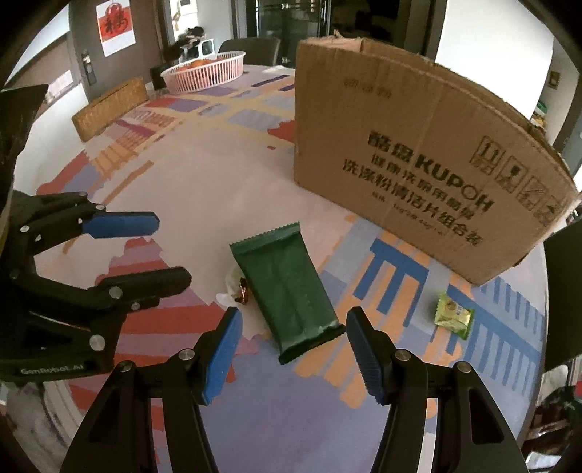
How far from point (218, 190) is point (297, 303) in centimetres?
15.8

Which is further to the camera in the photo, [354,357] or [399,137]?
[354,357]

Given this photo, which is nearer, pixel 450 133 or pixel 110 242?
pixel 450 133

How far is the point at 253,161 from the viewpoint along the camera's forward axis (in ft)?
0.837

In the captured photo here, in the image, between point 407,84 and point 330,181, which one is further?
point 330,181

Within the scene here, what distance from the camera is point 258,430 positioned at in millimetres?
116

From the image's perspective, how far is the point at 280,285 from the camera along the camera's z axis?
0.142 meters

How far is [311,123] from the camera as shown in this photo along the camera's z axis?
0.513 ft

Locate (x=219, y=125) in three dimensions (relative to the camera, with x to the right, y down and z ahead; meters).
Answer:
(-0.122, -0.206, 0.313)

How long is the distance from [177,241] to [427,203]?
0.727ft

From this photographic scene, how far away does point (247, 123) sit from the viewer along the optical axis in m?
0.311

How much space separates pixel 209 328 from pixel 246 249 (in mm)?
68

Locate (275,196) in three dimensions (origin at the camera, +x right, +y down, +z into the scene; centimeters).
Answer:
(-1.9, -5.5, 22.4)

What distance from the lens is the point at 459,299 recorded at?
16.5 centimetres

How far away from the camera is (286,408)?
0.414 feet

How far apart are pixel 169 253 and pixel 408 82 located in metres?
0.230

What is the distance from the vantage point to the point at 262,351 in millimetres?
148
